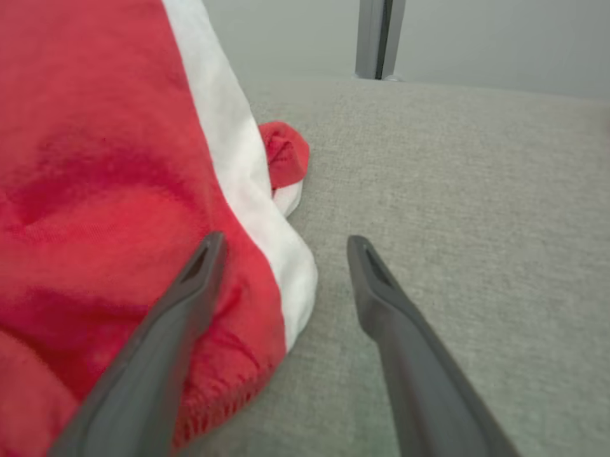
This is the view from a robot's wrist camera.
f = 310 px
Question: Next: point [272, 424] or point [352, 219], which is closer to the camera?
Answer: point [272, 424]

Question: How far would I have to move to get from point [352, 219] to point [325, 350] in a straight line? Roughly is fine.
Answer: 6 centimeters

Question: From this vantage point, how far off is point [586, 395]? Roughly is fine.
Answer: 10 centimeters

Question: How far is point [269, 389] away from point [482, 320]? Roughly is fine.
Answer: 8 centimeters

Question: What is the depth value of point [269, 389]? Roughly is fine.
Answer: 10 centimeters

